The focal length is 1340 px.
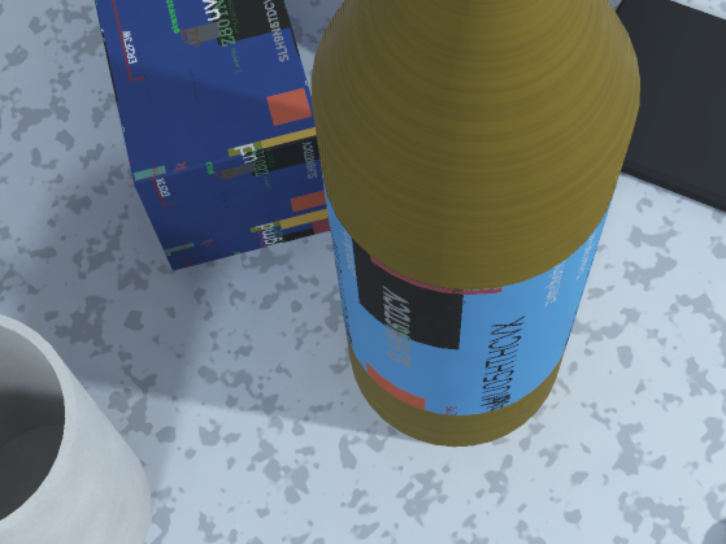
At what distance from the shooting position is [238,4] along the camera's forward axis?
454 millimetres

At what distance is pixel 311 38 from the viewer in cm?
53.6

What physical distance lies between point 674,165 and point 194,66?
0.596ft

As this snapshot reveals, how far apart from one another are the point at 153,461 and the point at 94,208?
104 millimetres

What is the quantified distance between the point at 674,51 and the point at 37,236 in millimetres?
254

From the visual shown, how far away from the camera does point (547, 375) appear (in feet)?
1.427

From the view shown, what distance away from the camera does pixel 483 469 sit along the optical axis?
1.531 feet

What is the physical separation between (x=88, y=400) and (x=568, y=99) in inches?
7.13

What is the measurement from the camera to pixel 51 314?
0.495 meters

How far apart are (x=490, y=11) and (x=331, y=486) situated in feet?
0.807

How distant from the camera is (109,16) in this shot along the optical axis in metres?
0.454

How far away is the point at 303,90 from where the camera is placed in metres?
0.440

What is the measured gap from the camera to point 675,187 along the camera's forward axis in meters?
0.498

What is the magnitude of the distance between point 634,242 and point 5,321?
0.236m

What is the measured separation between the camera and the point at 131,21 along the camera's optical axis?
0.453 meters

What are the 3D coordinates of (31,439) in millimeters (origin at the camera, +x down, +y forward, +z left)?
(60, 473, 118)

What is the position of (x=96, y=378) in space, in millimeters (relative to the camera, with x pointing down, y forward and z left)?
(39, 485, 97)

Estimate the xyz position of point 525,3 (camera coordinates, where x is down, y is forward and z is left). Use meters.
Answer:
(-0.051, 0.258, -0.031)
